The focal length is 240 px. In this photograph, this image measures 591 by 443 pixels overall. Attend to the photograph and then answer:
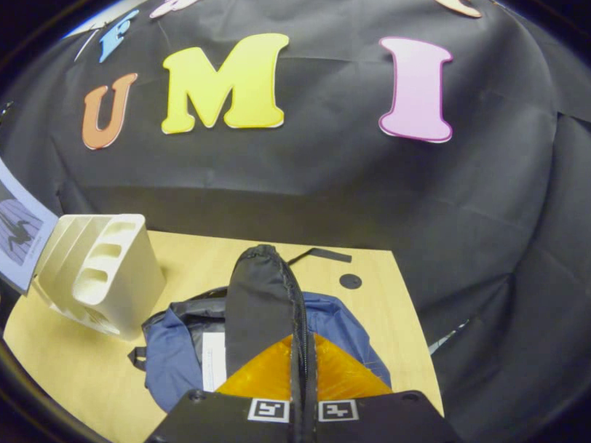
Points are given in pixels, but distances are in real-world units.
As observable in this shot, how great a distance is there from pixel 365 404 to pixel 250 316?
13.3cm

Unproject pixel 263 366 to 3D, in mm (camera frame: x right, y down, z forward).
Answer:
(-16, 75, 92)

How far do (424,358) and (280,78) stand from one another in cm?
73.6

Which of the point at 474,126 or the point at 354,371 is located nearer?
the point at 354,371

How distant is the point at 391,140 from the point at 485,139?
0.26 m

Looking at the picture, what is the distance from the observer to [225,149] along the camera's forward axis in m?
0.58

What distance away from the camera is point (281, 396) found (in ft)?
0.22

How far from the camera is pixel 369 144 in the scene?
51.0 centimetres

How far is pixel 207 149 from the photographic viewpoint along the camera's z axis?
584 mm

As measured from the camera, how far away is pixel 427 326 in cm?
72.8

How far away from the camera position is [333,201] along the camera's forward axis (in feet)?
1.97

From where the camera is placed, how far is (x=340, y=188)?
57.9 centimetres

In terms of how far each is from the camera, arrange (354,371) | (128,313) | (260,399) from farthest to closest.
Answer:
(128,313), (354,371), (260,399)

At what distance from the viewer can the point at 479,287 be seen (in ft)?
1.98

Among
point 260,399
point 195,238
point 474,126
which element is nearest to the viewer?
point 260,399

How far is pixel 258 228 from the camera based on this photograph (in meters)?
0.68

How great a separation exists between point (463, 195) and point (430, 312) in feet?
1.62

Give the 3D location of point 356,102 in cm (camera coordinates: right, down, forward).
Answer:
(13.1, -30.9, 46.8)

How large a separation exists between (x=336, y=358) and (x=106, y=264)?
496 mm

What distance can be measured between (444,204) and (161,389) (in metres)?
0.76

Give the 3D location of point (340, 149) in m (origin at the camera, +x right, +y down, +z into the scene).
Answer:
(0.101, -0.192, 0.530)

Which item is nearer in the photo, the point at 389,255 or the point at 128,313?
the point at 128,313

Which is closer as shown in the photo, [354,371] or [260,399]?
[260,399]
